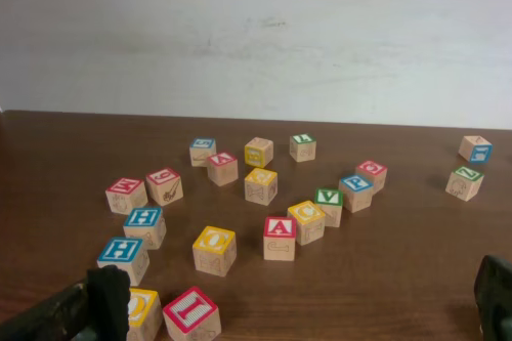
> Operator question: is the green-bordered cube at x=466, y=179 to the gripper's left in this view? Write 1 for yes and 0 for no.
0
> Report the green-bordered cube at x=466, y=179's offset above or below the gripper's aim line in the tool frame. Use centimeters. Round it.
down by 13 centimeters
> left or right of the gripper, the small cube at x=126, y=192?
left
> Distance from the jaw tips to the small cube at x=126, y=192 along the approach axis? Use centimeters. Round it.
roughly 24 centimeters
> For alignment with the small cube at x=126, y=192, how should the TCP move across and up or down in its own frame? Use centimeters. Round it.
left by 18 centimeters and down by 11 centimeters
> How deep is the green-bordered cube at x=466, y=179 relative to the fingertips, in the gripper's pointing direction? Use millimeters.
roughly 293 millimeters
